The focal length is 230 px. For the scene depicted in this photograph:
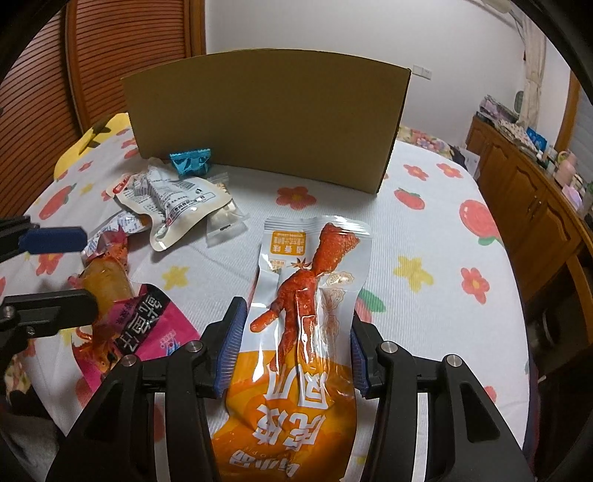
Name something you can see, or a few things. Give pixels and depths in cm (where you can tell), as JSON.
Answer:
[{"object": "slatted wooden door", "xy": [45, 93]}, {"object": "white printed pouch", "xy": [174, 200], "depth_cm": 15.1}, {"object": "brown cardboard box", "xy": [267, 122], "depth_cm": 17.6}, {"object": "chicken-foot pack", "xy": [308, 297], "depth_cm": 11.1}, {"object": "blue candy", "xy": [191, 161], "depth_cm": 18.1}, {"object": "small clear packet", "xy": [226, 219]}]

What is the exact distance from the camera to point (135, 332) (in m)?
0.10

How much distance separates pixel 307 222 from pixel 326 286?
0.05 metres

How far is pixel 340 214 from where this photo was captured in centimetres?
18.1

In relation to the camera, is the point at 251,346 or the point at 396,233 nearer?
the point at 251,346

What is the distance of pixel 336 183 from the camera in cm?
20.7

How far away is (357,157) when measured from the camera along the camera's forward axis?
17.9cm

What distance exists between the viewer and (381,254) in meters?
0.15

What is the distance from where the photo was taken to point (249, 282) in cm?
13.6

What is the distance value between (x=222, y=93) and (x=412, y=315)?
8.89 inches

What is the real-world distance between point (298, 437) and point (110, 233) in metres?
0.18

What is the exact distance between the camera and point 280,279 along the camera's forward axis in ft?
0.41

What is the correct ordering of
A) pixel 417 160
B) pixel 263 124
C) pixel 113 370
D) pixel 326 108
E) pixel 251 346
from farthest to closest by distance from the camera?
pixel 417 160, pixel 263 124, pixel 326 108, pixel 251 346, pixel 113 370

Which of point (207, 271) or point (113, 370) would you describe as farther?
point (207, 271)

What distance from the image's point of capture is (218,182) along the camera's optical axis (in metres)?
0.18

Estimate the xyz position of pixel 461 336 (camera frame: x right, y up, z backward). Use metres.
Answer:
(0.114, -0.060, -0.111)

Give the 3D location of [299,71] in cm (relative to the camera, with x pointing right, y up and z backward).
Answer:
(0.7, 13.1, -13.4)

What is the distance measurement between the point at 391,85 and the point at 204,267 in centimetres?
18.5
